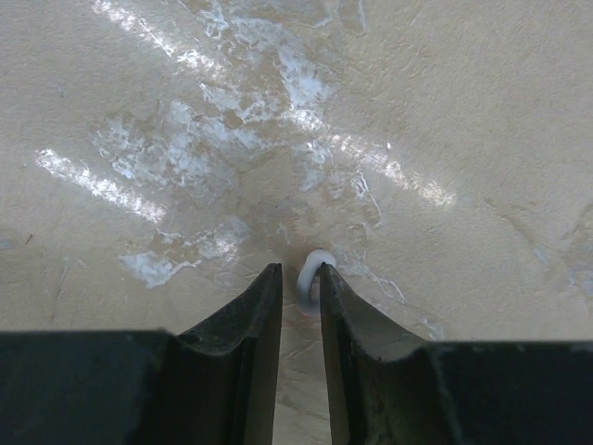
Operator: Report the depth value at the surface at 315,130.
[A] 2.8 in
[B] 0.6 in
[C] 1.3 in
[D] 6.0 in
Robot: D
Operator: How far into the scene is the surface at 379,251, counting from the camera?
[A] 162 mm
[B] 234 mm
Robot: A
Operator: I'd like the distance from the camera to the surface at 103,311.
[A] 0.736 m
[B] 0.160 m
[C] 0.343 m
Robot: B
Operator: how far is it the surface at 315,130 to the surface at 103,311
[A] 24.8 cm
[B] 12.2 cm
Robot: B
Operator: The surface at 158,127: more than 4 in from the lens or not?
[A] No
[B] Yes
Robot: B
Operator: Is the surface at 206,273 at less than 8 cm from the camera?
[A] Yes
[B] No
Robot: B
